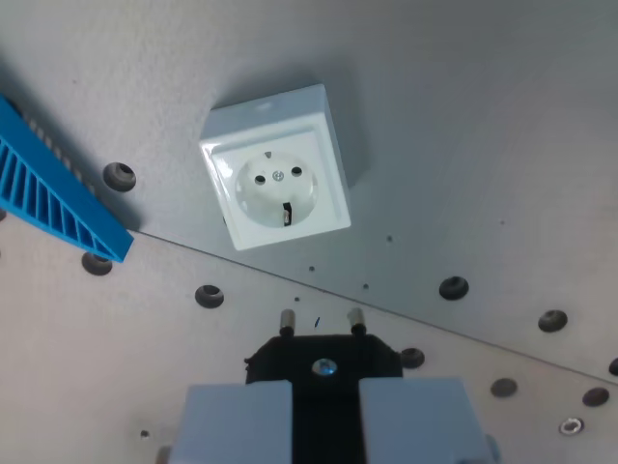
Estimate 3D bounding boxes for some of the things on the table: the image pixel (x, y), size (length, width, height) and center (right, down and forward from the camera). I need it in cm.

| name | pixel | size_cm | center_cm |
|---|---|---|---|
| white power socket | [275, 167] | [6.0, 6.0, 5.0] | [-1.4, -3.5, 29.8] |

